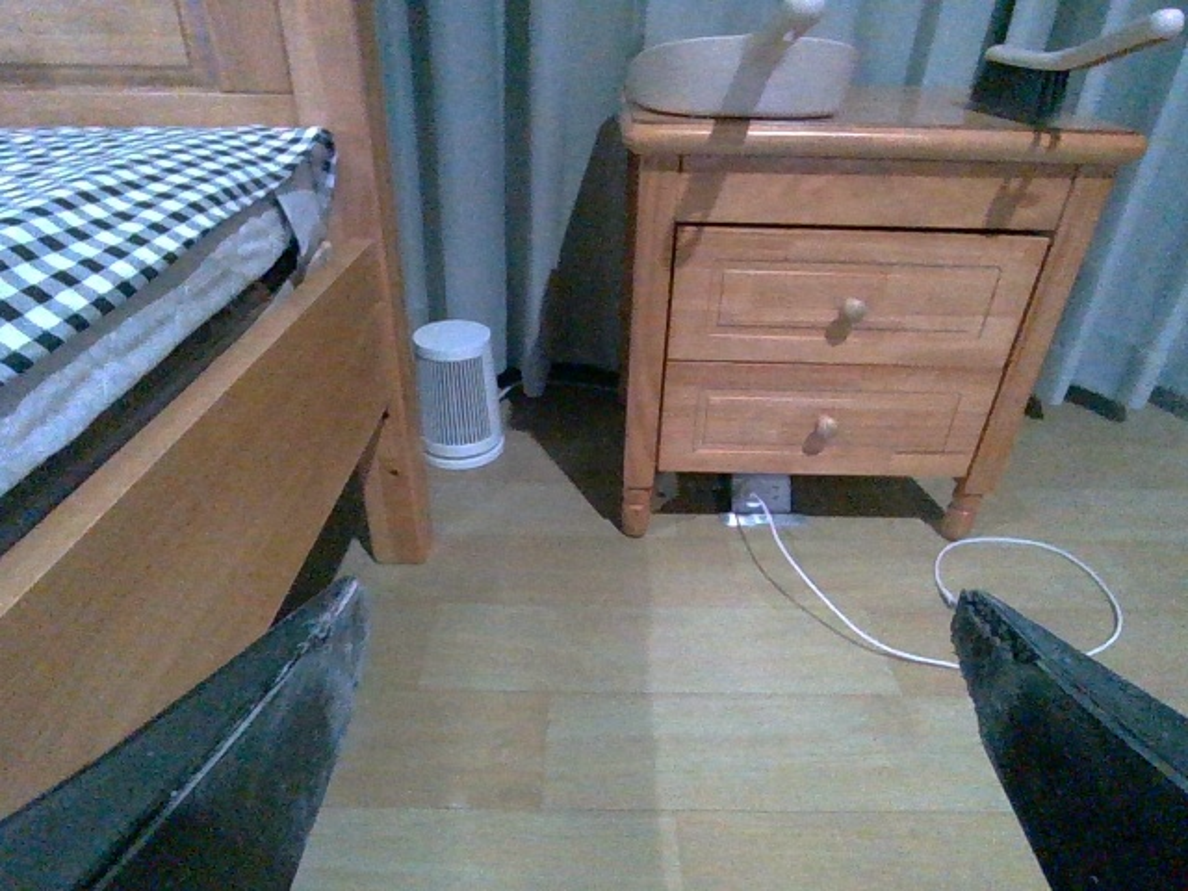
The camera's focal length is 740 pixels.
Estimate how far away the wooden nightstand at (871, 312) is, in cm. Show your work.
Actual size ≈ 45.2 cm
Endpoints: (630, 311), (1061, 314)
Size in the image = √((1061 - 630)² + (314 - 311)²) = 431 px
Depth = focal length × actual size / size in the image = 740 × 45.2 / 431 = 77.6 cm
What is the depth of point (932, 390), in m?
0.825
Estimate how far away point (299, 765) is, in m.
0.083
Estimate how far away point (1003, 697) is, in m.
0.089
